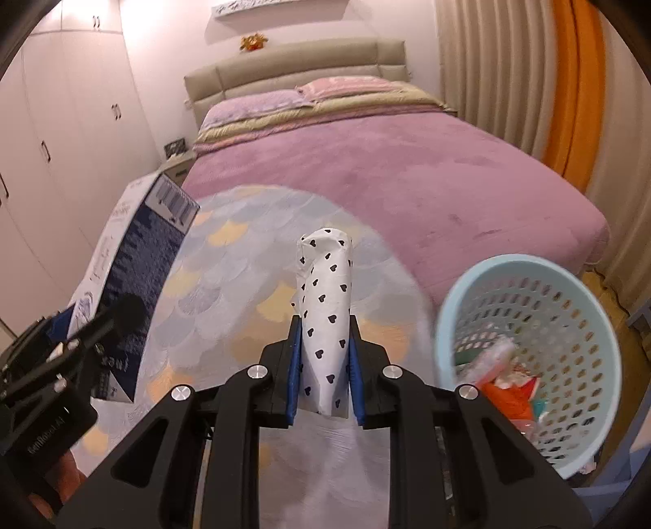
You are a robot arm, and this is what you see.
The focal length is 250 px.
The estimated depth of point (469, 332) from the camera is 32cm.
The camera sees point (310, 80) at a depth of 158cm.
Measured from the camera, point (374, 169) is 80cm away.
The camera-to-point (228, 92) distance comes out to 151cm.
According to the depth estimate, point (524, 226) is 53cm from the camera.
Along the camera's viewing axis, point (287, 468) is 13cm out.
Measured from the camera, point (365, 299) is 22cm away.
